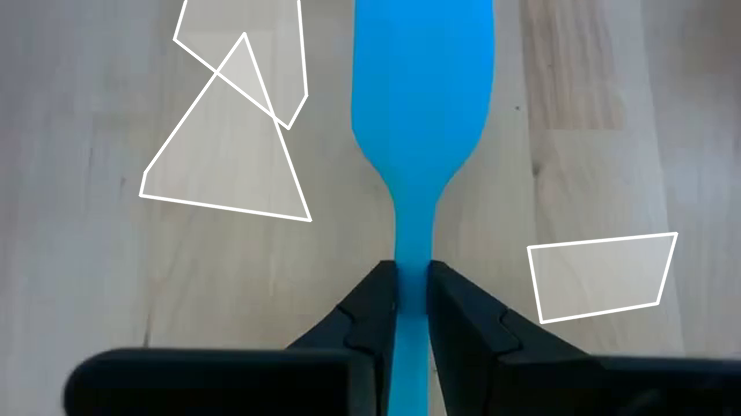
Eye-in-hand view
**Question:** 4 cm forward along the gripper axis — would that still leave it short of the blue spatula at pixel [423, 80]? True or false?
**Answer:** False.

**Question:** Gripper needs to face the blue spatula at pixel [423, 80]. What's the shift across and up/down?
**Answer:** Right: 0.4 cm and up: 5.4 cm.

